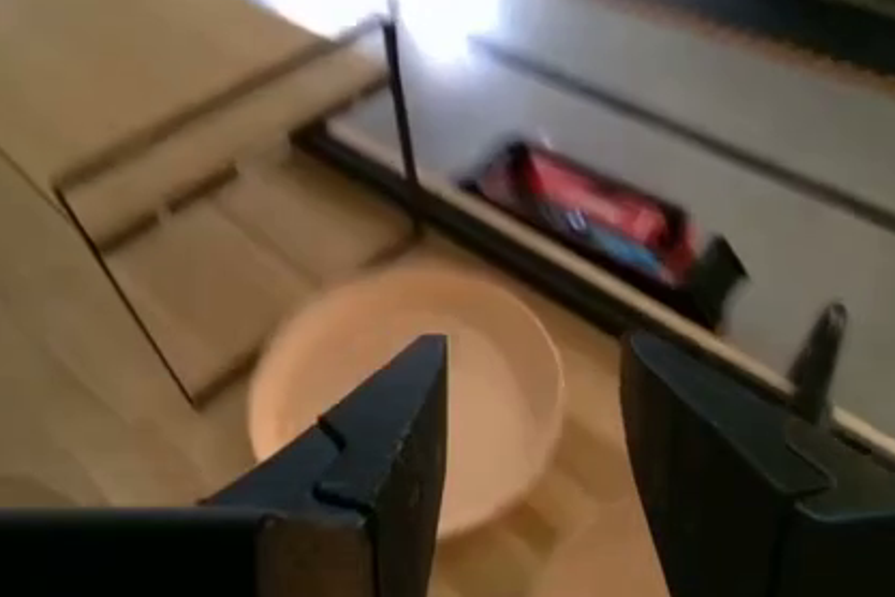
remaining stroke from the jaw tips to the peach plate at x=499, y=387	27.9 centimeters
